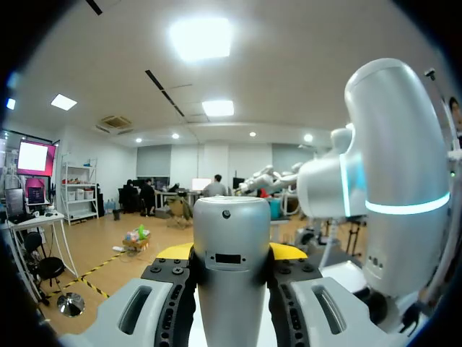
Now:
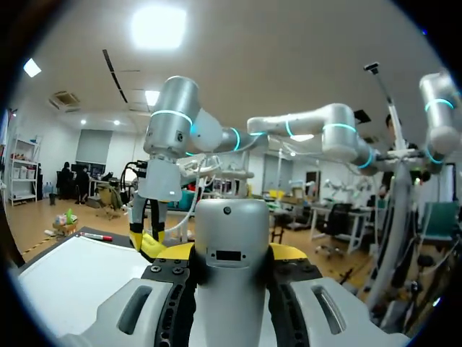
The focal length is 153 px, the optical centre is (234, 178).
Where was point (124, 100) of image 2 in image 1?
[180, 114]
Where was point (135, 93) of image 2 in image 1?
[191, 106]
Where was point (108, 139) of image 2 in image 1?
[168, 153]
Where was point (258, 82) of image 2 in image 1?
[314, 78]
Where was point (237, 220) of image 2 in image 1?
moved
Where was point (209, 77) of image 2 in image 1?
[266, 80]
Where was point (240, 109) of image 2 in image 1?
[301, 106]
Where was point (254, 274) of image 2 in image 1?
on the gripper
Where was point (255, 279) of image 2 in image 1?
on the gripper
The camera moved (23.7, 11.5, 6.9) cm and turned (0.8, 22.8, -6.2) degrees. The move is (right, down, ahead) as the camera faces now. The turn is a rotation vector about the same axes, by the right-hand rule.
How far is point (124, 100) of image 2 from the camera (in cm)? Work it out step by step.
Same point in image 1: (180, 114)
Lens distortion: too large to triangulate
Depth ≈ 239.5 cm
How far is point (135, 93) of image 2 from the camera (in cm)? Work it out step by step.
Same point in image 1: (191, 106)
Lens distortion: too large to triangulate
Depth ≈ 224.2 cm
